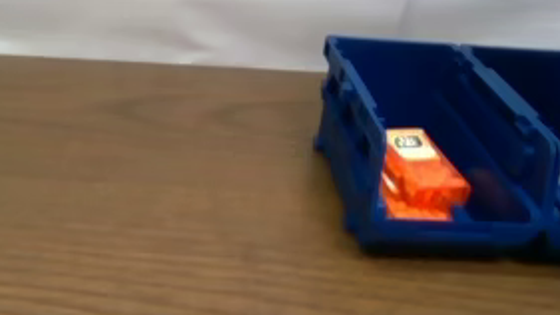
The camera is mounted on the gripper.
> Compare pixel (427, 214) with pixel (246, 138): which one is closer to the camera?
pixel (427, 214)
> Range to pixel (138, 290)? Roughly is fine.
about 35 centimetres
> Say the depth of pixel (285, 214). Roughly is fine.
about 43 centimetres
